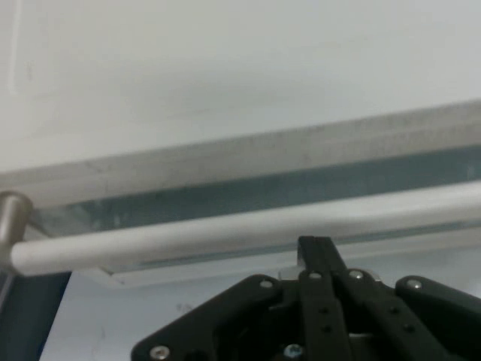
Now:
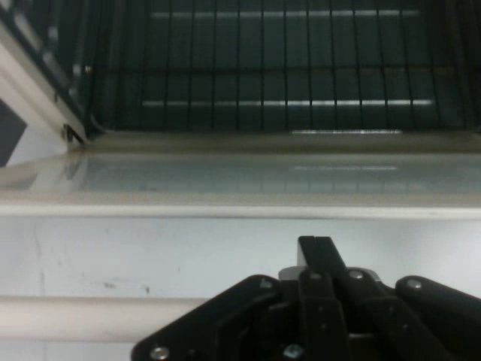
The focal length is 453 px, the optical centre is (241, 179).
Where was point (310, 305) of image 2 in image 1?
on the gripper
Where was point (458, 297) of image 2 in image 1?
on the gripper
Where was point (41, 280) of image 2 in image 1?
out of view
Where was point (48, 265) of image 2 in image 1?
out of view
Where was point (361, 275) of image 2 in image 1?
on the gripper
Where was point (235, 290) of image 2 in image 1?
on the gripper
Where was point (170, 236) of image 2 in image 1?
hidden
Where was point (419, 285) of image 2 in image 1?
on the gripper
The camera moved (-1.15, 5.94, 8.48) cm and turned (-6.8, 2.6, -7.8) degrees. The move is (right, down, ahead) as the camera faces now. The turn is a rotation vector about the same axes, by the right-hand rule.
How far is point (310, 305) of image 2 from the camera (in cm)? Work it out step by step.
Match in image 1: it moves with the camera, so can't triangulate
Estimated depth ≈ 11.4 cm
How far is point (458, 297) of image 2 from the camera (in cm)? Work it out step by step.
Match in image 1: it moves with the camera, so can't triangulate
Estimated depth ≈ 12.8 cm
